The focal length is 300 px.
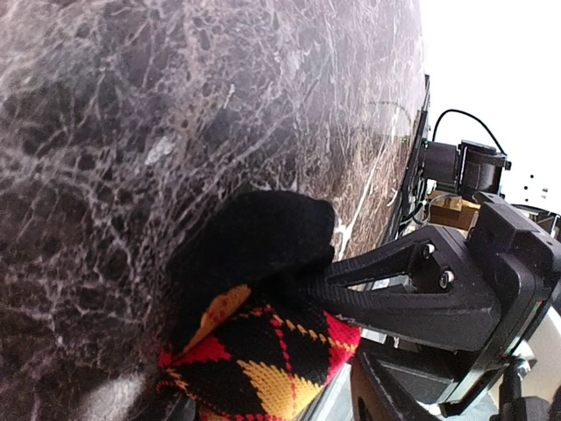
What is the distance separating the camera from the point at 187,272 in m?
0.086

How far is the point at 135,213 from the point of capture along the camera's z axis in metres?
0.067

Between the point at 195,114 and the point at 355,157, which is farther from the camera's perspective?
the point at 355,157

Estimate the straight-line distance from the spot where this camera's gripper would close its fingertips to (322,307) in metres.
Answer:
0.027

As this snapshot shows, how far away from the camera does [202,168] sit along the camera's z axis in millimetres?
83

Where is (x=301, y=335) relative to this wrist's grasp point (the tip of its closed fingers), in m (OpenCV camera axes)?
(0.007, -0.014, 0.000)

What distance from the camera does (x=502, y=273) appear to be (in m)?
0.085

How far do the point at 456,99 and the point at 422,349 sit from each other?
2.010 feet

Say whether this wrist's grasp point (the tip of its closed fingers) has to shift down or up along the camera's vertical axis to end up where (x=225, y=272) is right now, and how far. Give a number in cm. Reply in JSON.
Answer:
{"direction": "up", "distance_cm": 3.6}

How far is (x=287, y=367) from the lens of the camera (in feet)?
0.277

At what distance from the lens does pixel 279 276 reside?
10.5 centimetres

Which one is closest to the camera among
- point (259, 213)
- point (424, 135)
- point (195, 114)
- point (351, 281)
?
point (195, 114)

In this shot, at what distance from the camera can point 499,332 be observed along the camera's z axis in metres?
0.083

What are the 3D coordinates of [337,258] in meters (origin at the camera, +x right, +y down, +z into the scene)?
(0.045, 0.032, 0.202)

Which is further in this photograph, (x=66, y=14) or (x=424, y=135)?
(x=424, y=135)

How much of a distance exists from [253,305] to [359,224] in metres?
0.155

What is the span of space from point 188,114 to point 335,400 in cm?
38.7

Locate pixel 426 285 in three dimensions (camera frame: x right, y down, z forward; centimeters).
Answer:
(6.7, 3.2, 11.8)

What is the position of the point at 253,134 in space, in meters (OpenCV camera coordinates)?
(-0.006, -0.026, 0.098)

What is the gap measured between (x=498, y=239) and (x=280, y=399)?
0.104m

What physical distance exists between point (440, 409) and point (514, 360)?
0.149ft

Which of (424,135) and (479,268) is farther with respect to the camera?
(424,135)

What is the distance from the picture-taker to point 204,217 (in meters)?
0.087

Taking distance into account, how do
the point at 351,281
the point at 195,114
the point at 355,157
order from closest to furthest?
the point at 195,114 < the point at 351,281 < the point at 355,157

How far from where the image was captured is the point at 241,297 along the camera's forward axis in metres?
0.096

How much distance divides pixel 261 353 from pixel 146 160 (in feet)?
0.208

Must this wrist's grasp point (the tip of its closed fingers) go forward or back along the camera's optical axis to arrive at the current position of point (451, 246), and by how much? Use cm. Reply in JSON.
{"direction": "forward", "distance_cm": 2.3}
